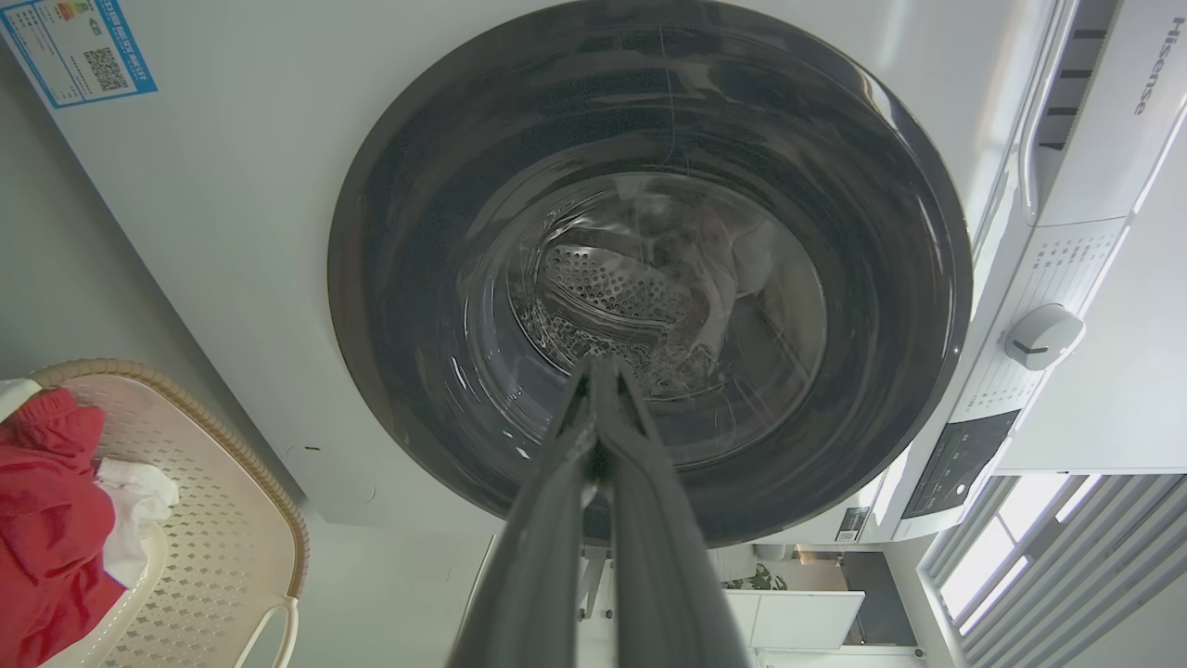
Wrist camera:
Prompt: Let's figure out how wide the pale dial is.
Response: ~5.8 cm

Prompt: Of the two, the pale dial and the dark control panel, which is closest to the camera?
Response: the pale dial

